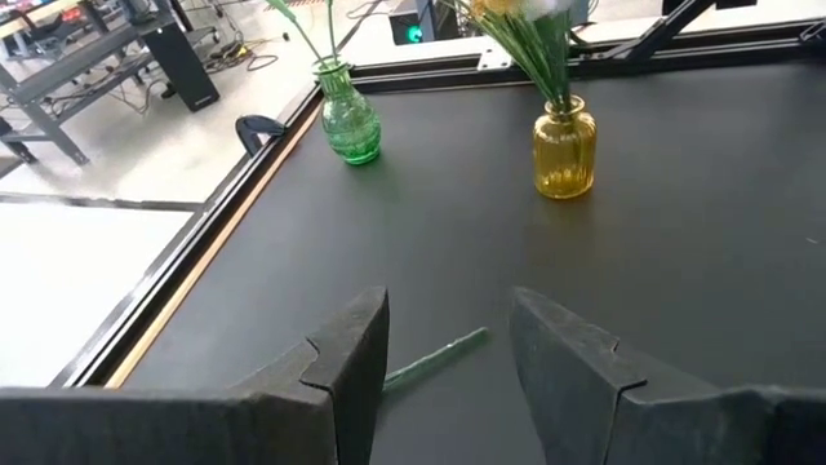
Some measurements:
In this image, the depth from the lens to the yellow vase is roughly 40.5 centimetres.
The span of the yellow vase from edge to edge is 6.0 centimetres.
